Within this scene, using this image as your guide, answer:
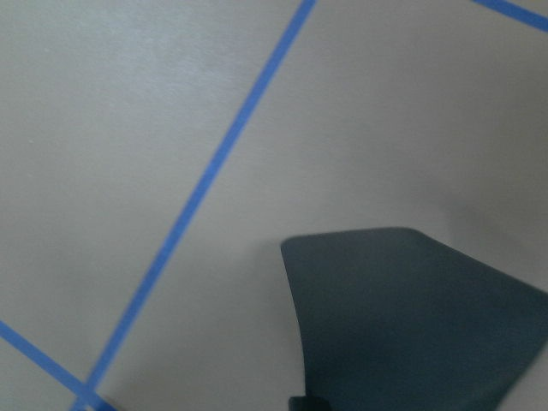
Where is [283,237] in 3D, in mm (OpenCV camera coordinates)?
(7, 24, 280)

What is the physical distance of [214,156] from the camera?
29.7cm

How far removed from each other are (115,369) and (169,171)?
0.496 ft

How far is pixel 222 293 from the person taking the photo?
28.3cm

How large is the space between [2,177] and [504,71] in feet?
1.287

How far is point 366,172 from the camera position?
0.904ft

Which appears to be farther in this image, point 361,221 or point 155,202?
point 155,202

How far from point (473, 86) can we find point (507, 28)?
0.153 ft

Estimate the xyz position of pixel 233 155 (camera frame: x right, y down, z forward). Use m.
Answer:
(-0.030, -0.036, 0.294)

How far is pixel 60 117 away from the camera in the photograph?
324 millimetres

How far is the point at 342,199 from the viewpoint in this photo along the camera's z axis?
0.906 feet

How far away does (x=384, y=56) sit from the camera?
28.3cm

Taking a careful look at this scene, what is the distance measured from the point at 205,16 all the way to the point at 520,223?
27.4 centimetres

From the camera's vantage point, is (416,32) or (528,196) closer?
(528,196)

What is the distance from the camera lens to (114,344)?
29.2 centimetres

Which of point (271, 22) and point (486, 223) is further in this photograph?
point (271, 22)

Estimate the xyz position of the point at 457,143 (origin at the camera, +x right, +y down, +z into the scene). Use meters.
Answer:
(0.124, -0.041, 0.267)

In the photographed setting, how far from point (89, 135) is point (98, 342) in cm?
16.1

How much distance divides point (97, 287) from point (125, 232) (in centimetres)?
4.7

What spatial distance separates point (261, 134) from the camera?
0.960 ft

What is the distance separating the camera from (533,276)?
0.816ft
